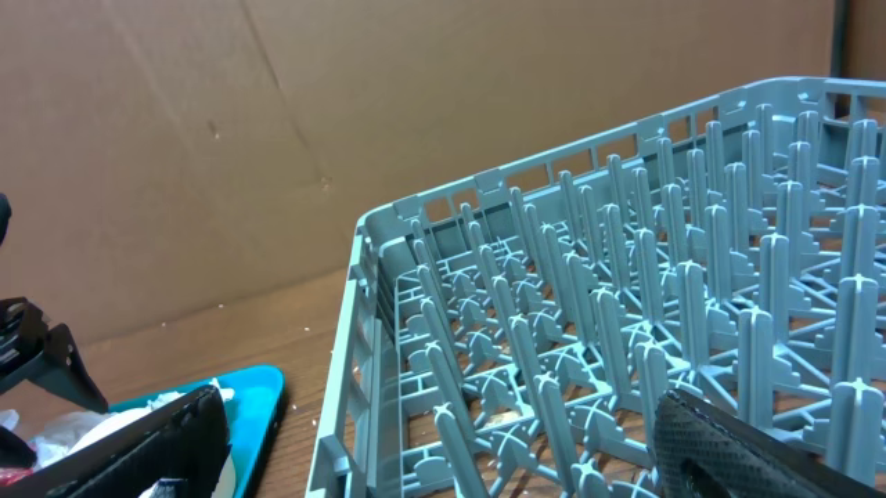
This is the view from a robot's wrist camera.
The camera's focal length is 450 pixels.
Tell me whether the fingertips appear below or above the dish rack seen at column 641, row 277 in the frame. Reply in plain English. The fingertips appear below the dish rack seen at column 641, row 277 in the frame.
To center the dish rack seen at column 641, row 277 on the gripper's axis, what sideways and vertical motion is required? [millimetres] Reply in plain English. To line the gripper up with the dish rack seen at column 641, row 277 in its own frame, it should move 147 mm right and 85 mm down.
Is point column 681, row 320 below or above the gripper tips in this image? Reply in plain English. Point column 681, row 320 appears above the gripper tips in the image.
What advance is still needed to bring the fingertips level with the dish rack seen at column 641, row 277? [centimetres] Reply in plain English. Along the gripper's pointing direction, the dish rack seen at column 641, row 277 lies ahead of the fingertips by 21.9 cm.
